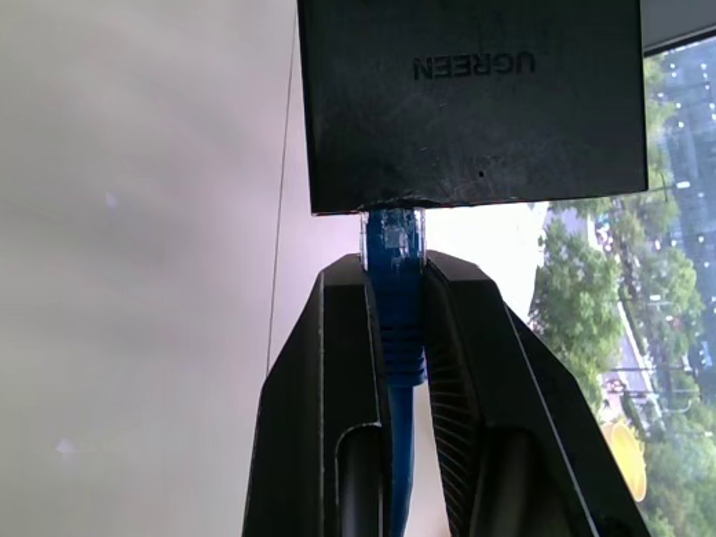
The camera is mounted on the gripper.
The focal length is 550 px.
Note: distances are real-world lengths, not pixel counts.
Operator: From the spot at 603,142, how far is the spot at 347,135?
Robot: Going straight from the spot at 603,142 to the spot at 347,135 covers 3.8 cm.
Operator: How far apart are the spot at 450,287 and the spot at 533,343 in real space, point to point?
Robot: The distance from the spot at 450,287 to the spot at 533,343 is 1.4 cm.
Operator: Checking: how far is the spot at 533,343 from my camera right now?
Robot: In camera coordinates, the spot at 533,343 has a depth of 7.6 cm.
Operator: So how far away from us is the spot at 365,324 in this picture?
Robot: The z-distance from the camera to the spot at 365,324 is 7.3 cm.
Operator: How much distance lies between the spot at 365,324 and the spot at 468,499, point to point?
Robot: The straight-line distance between the spot at 365,324 and the spot at 468,499 is 2.5 cm.
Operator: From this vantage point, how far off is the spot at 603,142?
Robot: The z-distance from the camera to the spot at 603,142 is 8.3 cm.
